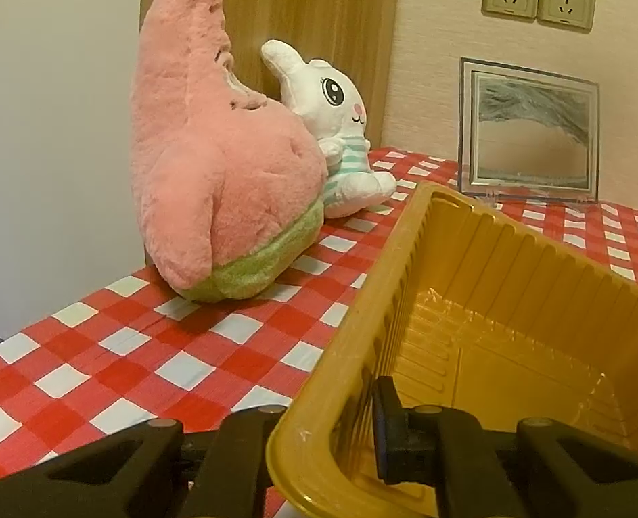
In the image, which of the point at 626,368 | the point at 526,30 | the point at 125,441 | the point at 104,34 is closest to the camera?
the point at 125,441

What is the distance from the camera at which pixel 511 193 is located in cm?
61.8

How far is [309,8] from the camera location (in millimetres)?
519

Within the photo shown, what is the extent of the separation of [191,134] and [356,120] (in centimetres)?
23.2

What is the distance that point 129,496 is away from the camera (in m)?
0.07

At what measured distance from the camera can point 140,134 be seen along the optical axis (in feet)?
1.05

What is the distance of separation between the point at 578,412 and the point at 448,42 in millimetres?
631

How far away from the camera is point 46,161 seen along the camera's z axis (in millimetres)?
476

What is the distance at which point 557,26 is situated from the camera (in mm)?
626

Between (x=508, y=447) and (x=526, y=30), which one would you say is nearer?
(x=508, y=447)

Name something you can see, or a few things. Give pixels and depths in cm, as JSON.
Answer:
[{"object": "white bunny", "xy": [331, 131], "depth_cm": 47.0}, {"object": "pink plush", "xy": [210, 159], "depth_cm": 29.3}]

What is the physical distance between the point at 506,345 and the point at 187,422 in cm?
19.8

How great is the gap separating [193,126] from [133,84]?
0.222ft

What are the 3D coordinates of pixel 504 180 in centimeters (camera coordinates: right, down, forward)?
(23.7, -10.1, 61.2)

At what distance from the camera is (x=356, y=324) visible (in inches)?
6.15

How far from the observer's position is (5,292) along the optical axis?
25.37 inches

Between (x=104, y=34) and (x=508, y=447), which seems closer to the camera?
(x=508, y=447)

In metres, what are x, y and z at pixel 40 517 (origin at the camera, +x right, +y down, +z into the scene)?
(-0.041, 0.037, 0.058)
